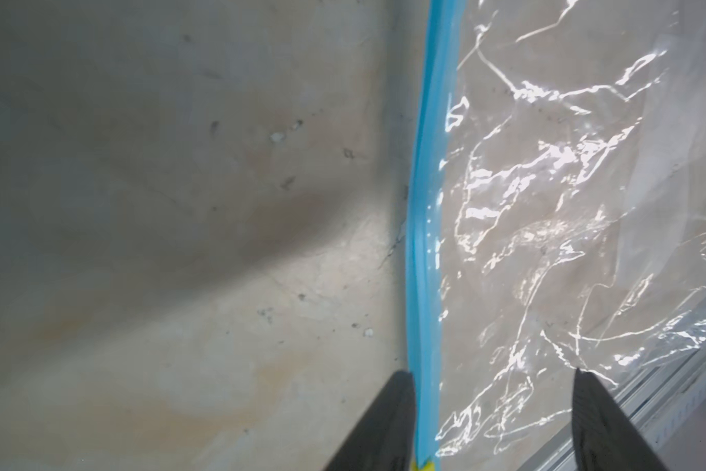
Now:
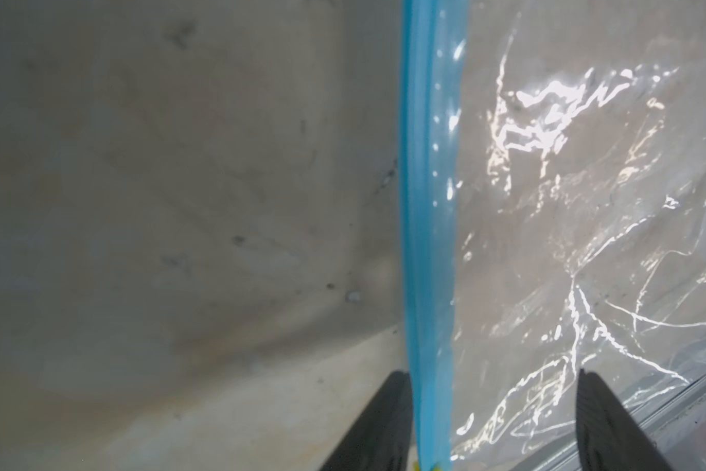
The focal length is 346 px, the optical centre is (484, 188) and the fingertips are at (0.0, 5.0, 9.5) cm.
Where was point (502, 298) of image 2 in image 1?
[472, 327]
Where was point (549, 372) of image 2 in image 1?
[513, 384]
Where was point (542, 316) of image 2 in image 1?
[502, 339]
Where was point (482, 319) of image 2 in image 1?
[459, 343]
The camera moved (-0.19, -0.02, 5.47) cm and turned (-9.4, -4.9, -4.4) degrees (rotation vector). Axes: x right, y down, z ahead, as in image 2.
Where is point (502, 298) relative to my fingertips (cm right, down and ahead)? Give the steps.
In image 1: (472, 327)
Lens distortion: small, but non-square pixels can throw off triangulation
Depth by eye ~ 11.9 cm
Right of the camera ~ 0.6 cm
Down from the camera ~ 3.5 cm
Offset = (right, down, depth) - fingertips = (0.6, 3.5, 11.9) - (0.0, 5.0, 9.5) = (0.6, -1.5, 2.4) cm
Between the fingers? no
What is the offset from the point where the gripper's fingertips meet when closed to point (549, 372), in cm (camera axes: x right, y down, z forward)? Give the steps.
In image 1: (513, 384)
Lens distortion: small, but non-square pixels can throw off triangulation
Depth by eye ~ 15.3 cm
Right of the camera ~ 2.9 cm
Down from the camera ~ 7.6 cm
Offset = (right, down, depth) - fingertips = (2.9, 7.6, 15.3) - (0.0, 5.0, 9.5) = (2.9, 2.6, 5.8) cm
Between the fingers? no
